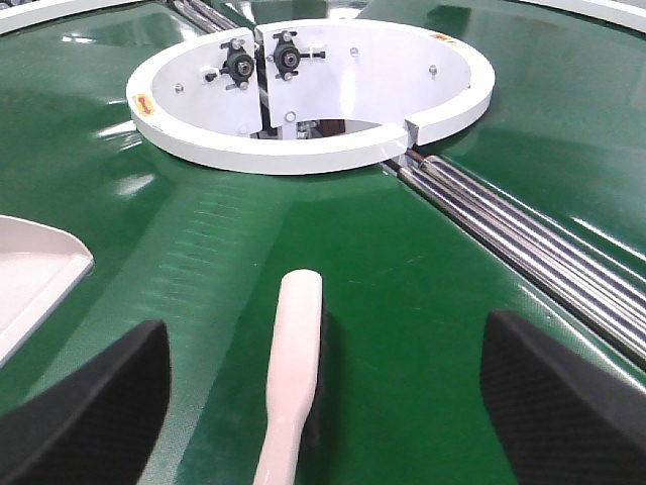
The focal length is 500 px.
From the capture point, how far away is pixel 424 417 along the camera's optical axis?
0.398 meters

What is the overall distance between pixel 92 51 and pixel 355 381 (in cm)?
99.6

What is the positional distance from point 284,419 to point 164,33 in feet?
3.593

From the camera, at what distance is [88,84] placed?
94.5 cm

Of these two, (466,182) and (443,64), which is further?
(443,64)

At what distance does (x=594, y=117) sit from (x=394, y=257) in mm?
502

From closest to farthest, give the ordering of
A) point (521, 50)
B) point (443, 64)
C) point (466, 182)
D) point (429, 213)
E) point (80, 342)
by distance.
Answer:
point (80, 342) → point (429, 213) → point (466, 182) → point (443, 64) → point (521, 50)

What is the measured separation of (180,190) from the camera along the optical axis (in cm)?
65.7

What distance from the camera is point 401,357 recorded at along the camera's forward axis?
0.445 meters

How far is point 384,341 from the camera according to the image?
0.460 metres

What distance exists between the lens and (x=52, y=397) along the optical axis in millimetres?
89

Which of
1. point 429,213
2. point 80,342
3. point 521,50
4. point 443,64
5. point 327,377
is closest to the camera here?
point 327,377

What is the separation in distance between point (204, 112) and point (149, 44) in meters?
0.247

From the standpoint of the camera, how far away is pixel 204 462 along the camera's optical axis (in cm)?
37.3

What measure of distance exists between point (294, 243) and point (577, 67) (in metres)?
0.773

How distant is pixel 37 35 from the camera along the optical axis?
1.185 metres

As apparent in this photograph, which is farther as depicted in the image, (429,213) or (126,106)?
(126,106)

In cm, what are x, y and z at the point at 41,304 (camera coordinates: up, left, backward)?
(-7.9, 27.7, -49.4)

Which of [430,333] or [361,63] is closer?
[430,333]

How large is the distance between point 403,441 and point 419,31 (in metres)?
0.907

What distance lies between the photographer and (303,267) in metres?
0.540

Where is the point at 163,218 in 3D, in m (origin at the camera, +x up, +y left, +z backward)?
(0.007, 0.195, -0.610)

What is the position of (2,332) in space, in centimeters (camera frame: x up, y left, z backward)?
(-10.1, 29.7, -46.5)
